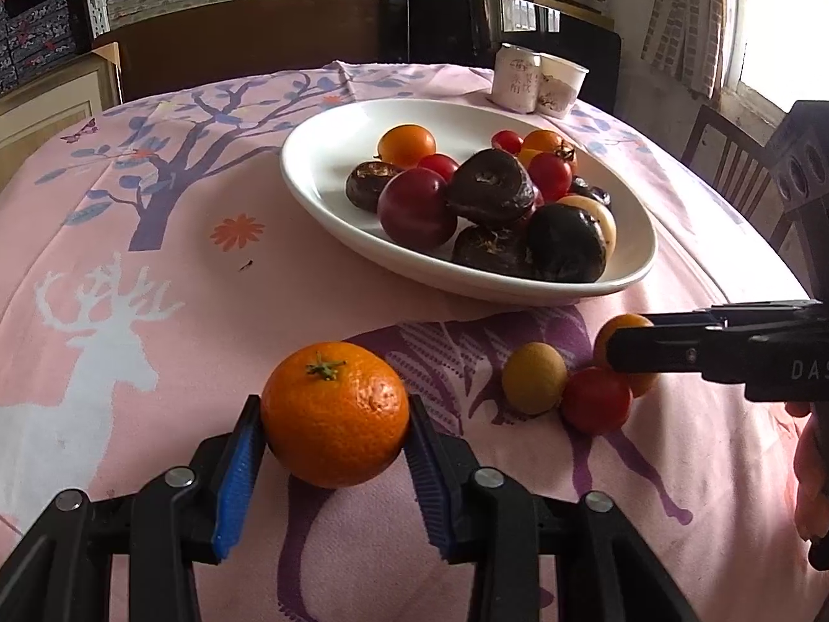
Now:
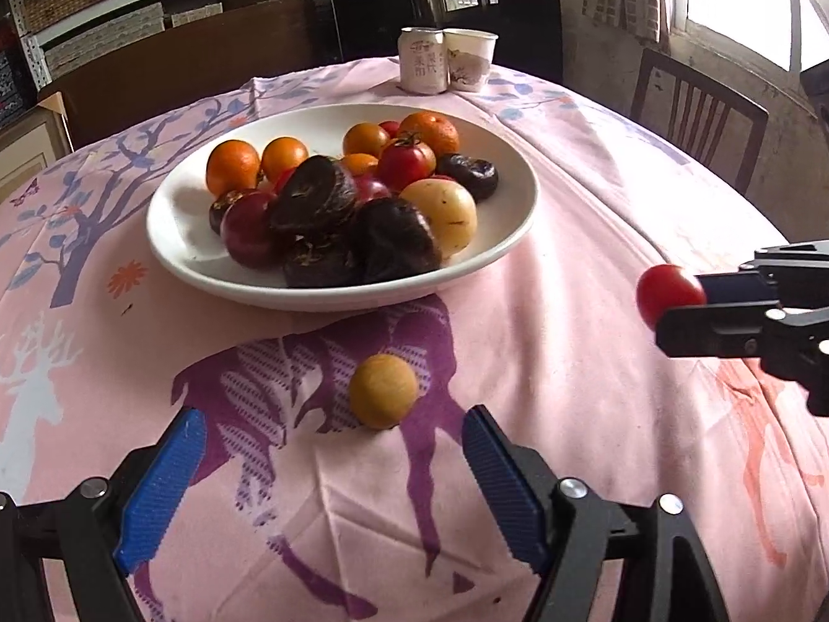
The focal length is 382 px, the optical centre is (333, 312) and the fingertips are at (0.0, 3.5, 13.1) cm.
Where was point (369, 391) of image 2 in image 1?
[545, 388]
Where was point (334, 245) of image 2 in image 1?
[510, 239]
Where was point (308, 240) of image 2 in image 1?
[491, 229]
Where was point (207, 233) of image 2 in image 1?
[343, 201]
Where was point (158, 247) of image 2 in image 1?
[313, 202]
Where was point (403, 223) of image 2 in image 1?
[588, 231]
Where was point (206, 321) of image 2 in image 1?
[357, 293]
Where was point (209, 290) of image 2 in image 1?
[378, 258]
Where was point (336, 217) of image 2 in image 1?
[519, 213]
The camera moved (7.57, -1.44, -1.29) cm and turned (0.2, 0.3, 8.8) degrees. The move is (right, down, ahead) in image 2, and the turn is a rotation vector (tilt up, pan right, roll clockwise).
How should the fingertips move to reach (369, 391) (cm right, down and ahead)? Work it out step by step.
In image 1: (545, 388)
Lens distortion: too large to triangulate
Depth ≈ 14.1 cm
Right of the camera = (x - centre x) × depth / focal length = (369 - 333) × 14.1 / 382 = 1.3 cm
Down from the camera = (y - centre y) × depth / focal length = (391 - 312) × 14.1 / 382 = 2.9 cm
Offset = (right, down, depth) - fingertips = (1.3, 2.9, 14.1) - (0.0, 3.5, 13.1) = (1.3, -0.6, 1.0) cm
Is that point where the fingertips would close? maybe
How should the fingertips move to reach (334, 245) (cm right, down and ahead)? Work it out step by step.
In image 1: (510, 239)
Lens distortion: too large to triangulate
Depth ≈ 17.2 cm
Right of the camera = (x - centre x) × depth / focal length = (334 - 333) × 17.2 / 382 = 0.0 cm
Down from the camera = (y - centre y) × depth / focal length = (245 - 312) × 17.2 / 382 = -3.0 cm
Offset = (right, down, depth) - fingertips = (0.0, -3.0, 17.2) - (0.0, 3.5, 13.1) = (0.0, -6.5, 4.1) cm
Is that point where the fingertips would close? no
